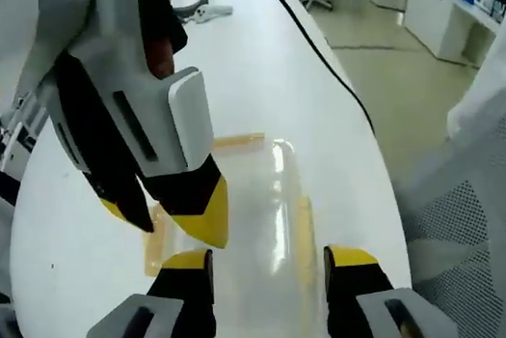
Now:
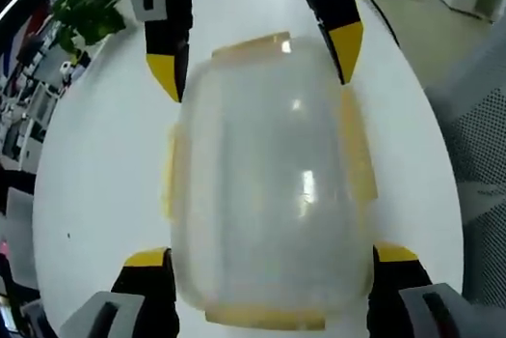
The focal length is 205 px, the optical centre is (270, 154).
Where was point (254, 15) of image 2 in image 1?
[241, 89]
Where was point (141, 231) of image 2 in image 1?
[127, 284]
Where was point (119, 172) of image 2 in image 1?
[107, 226]
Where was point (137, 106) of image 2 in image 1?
hidden
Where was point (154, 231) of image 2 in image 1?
[140, 287]
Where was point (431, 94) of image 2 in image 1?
[398, 185]
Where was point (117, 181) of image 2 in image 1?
[104, 233]
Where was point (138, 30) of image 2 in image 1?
hidden
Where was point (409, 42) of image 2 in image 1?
[392, 96]
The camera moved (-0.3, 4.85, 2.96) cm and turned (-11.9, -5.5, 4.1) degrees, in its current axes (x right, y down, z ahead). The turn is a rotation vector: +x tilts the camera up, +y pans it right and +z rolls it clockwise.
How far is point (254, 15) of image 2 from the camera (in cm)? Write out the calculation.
In image 1: (241, 89)
Lens distortion: too large to triangulate
Estimated depth ≈ 26.7 cm
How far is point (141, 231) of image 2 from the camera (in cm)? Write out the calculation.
In image 1: (127, 284)
Lens distortion: too large to triangulate
Estimated depth ≈ 19.4 cm
